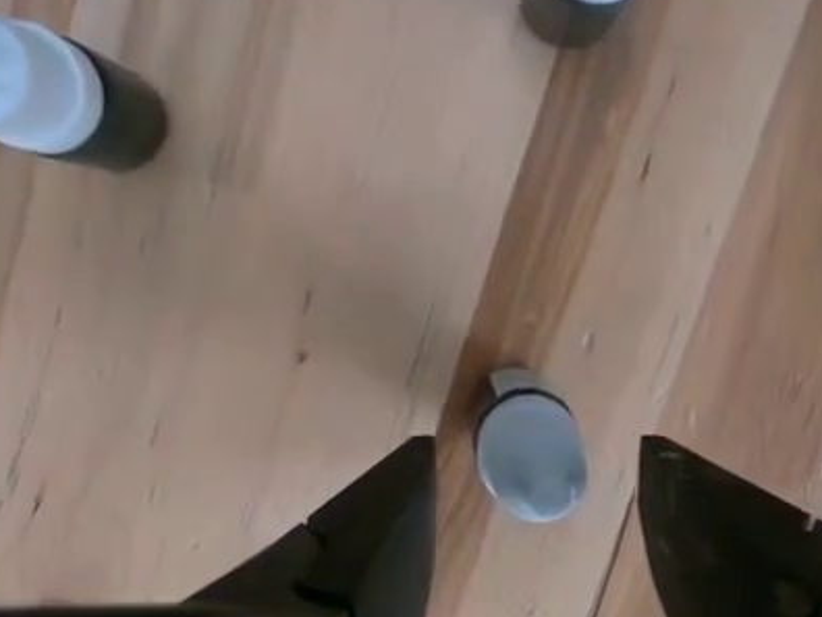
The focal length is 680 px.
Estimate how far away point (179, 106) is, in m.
0.127
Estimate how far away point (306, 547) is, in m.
0.069
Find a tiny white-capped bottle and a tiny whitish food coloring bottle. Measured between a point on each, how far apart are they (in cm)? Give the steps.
Tiny white-capped bottle: at (526, 441), depth ~ 10.2 cm
Tiny whitish food coloring bottle: at (9, 75), depth ~ 8.9 cm
Gap in the image plane ~ 8.7 cm
Depth gap = 10.2 - 8.9 = 1.3 cm
Straight-line distance = sqrt(gap in the image plane**2 + depth gap**2) = sqrt(8.7**2 + 1.3**2) = 8.8 cm
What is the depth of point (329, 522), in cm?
7.4
